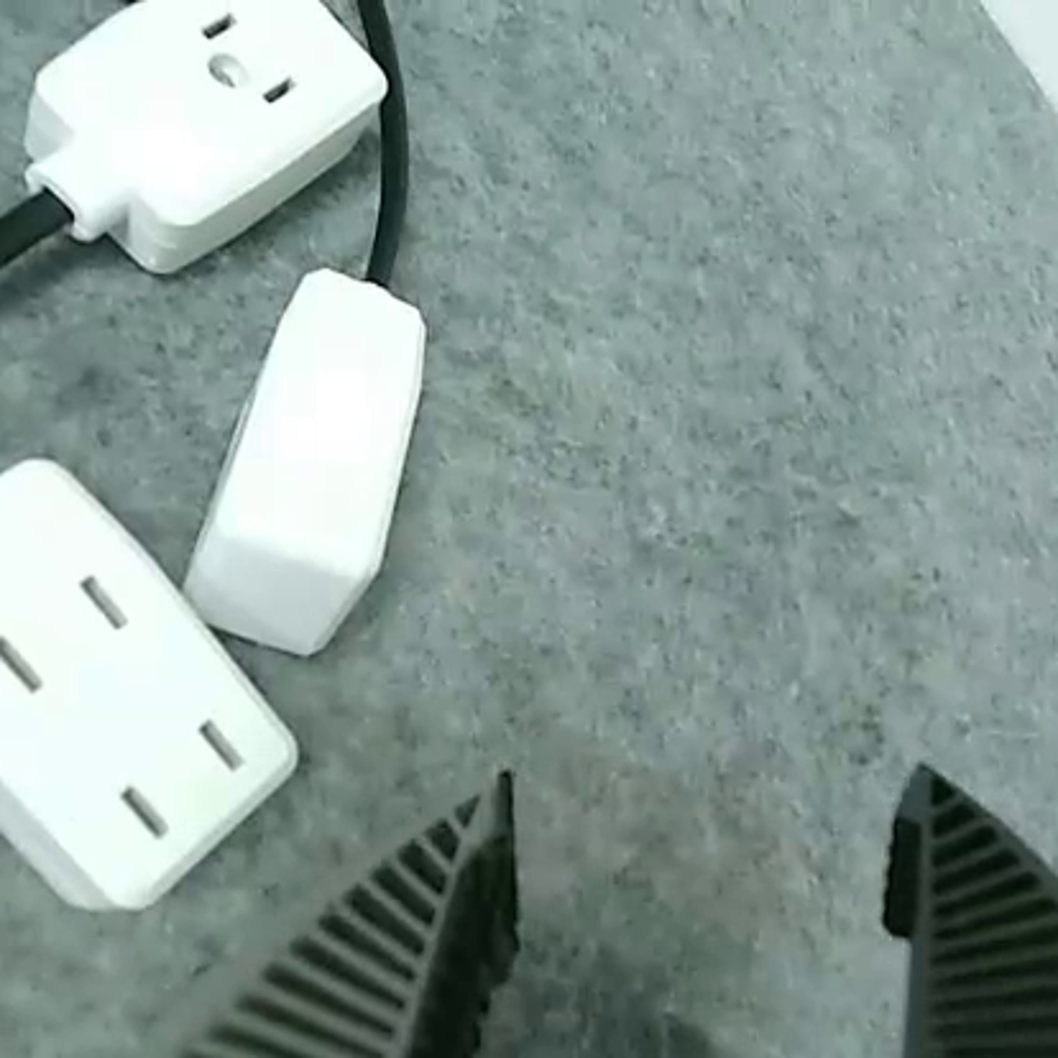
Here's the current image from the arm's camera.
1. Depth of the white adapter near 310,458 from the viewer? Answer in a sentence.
The camera is separated from the white adapter near 310,458 by 15.1 centimeters.
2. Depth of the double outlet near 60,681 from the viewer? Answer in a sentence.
The camera is separated from the double outlet near 60,681 by 13.2 centimeters.
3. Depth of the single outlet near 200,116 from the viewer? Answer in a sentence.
The camera is separated from the single outlet near 200,116 by 17.0 centimeters.
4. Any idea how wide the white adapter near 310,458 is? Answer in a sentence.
Side to side, the width of the white adapter near 310,458 is about 2.2 centimeters.
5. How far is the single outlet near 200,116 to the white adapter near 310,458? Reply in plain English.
Straight-line distance, the single outlet near 200,116 to the white adapter near 310,458: 6.0 centimeters.
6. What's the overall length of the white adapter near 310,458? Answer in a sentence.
The longest side of the white adapter near 310,458 is approximately 5.5 centimeters.
